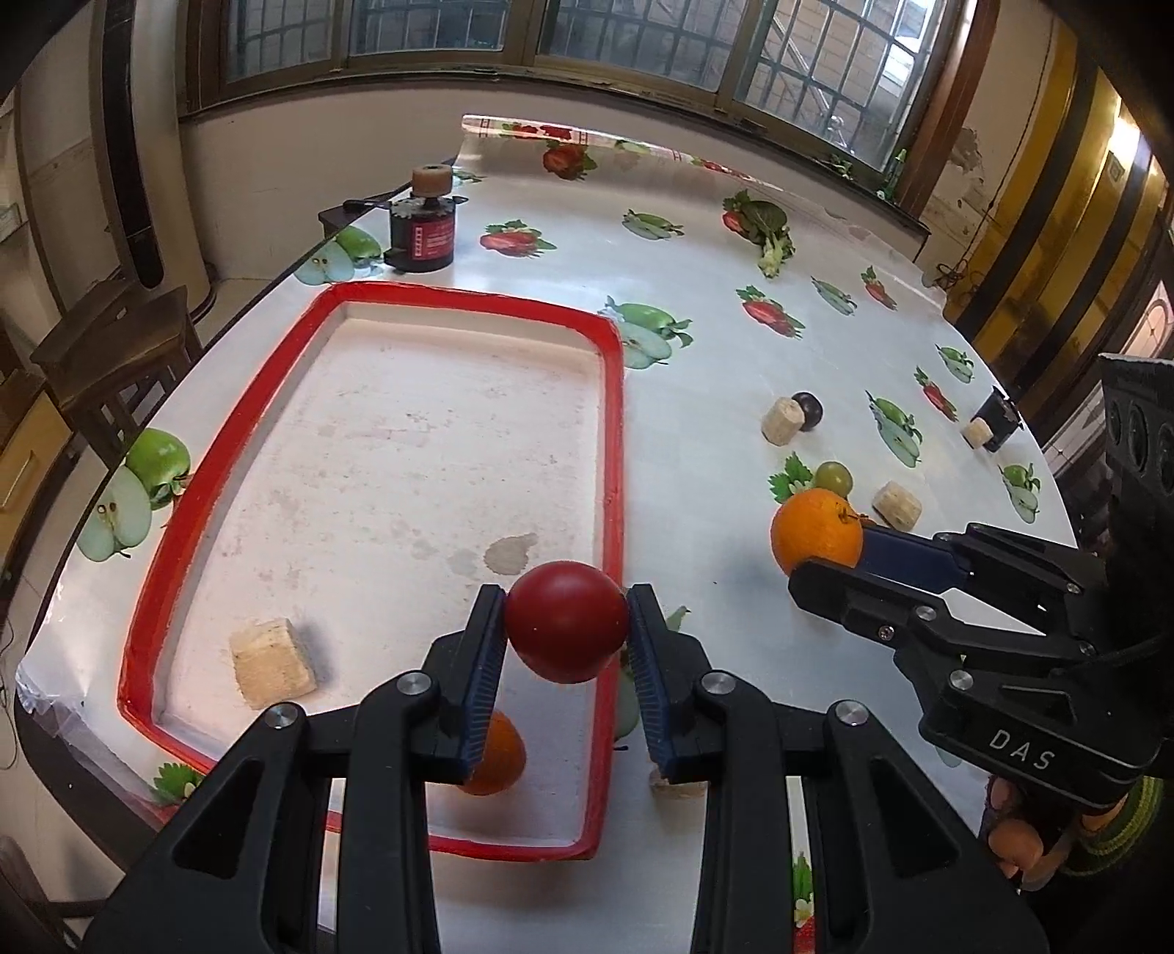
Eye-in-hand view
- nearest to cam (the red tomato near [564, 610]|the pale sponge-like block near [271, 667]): the red tomato
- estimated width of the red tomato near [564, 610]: 3.1 cm
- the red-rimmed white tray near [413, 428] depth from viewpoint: 24.2 cm
